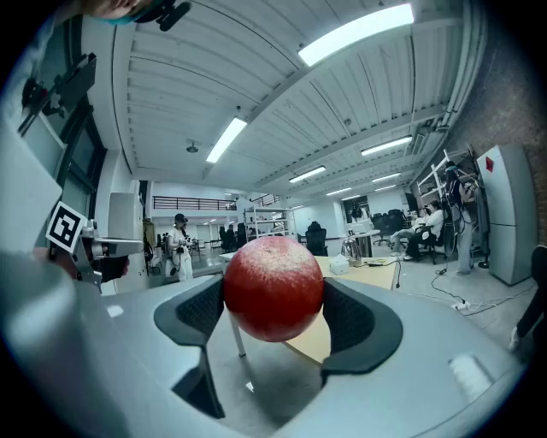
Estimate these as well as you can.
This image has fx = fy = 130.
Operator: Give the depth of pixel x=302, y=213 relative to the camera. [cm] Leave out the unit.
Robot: 614
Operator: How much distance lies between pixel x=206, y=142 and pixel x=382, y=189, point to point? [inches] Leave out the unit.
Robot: 246
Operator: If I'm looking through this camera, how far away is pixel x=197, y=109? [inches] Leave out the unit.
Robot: 54
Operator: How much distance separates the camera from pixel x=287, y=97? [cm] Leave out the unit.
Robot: 129
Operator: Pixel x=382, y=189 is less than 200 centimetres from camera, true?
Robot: nope
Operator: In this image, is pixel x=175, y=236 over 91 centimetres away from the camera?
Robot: yep
